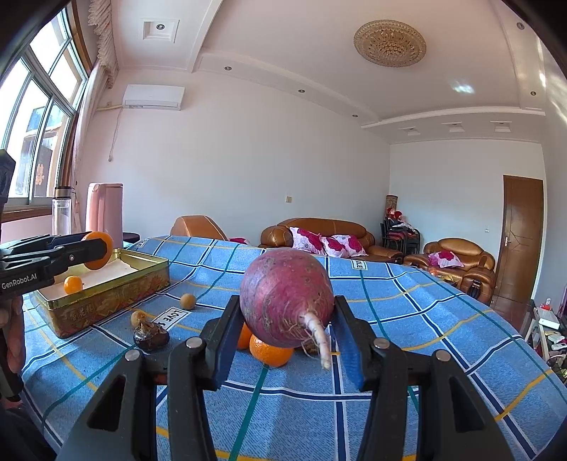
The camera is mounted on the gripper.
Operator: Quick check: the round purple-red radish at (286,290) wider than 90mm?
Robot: no
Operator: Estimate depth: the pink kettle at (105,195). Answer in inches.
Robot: 17.3in
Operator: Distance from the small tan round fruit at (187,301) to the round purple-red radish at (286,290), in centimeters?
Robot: 27.5cm
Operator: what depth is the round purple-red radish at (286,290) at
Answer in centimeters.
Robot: 9.2cm
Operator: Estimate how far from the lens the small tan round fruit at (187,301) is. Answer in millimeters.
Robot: 310mm
